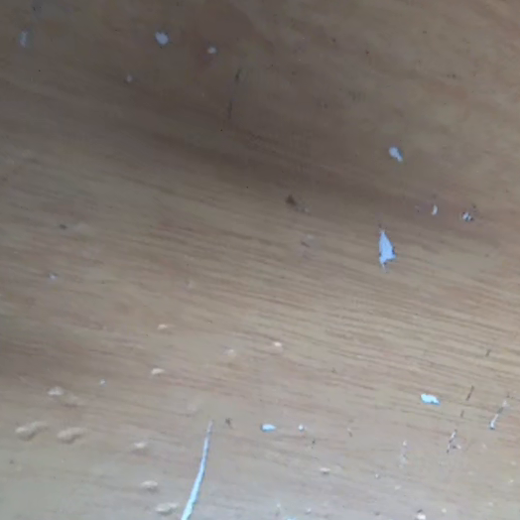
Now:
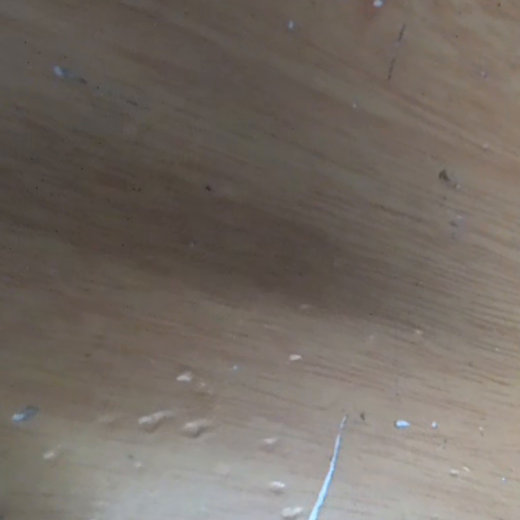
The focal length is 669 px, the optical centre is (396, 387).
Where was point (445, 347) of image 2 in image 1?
[306, 357]
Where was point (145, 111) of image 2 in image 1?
[0, 164]
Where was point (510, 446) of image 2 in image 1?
[381, 445]
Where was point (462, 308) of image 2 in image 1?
[321, 320]
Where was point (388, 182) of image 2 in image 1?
[236, 210]
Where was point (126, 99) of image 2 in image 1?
out of view
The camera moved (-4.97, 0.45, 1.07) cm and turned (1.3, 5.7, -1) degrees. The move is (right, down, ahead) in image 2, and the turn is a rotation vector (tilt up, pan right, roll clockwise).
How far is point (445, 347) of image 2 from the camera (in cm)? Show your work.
Match in image 1: (306, 357)
Lens distortion: small
Without the rotation = (306, 357) rotated by (-1.3, -5.7, 1) degrees = (238, 370)
Shift in x = 238 - 445 = -207 px
Pixels from centre = 238 - 396 = -158 px
Depth = (focal length * move right - pixels from centre * move ahead) / shift = (669 * (-4.97) - (-158) * 1.07) / (-207) = (-3324.93 - (-169.06)) / (-207) = -3155.87 / (-207) = 15.2 cm
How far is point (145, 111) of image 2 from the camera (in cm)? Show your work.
Match in image 1: (0, 164)
Lens distortion: small, but non-square pixels can throw off triangulation
Estimated depth: about 11.9 cm
